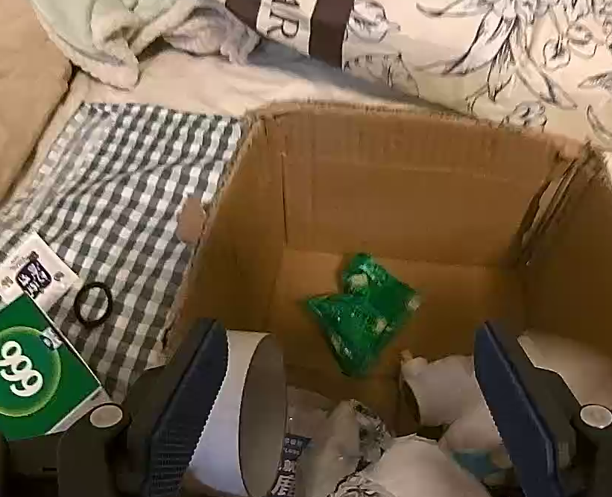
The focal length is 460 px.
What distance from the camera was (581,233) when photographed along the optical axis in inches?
10.26

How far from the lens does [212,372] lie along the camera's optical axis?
10.5 cm

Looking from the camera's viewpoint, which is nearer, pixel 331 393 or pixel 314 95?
pixel 331 393

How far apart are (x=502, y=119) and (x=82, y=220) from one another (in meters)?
0.445

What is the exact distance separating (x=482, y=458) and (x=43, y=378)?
0.841ft

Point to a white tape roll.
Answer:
(248, 413)

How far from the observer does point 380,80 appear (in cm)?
47.3

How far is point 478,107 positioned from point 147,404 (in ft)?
1.543

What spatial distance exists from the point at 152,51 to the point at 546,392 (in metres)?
0.646

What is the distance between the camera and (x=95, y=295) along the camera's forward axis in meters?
0.351

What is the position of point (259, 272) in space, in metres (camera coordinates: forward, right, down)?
(0.309, -0.032, 0.016)

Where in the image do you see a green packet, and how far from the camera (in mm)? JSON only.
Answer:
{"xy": [364, 313], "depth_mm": 320}

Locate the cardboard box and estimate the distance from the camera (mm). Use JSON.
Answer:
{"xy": [427, 173], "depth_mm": 295}

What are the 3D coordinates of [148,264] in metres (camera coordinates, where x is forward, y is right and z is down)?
(0.371, -0.132, 0.015)

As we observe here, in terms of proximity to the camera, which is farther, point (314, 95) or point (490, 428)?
point (314, 95)

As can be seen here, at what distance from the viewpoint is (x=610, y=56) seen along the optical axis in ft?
1.304

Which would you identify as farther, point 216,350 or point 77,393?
point 77,393

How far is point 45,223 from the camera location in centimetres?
38.7

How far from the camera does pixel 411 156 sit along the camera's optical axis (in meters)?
0.285

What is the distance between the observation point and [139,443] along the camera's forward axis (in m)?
0.072
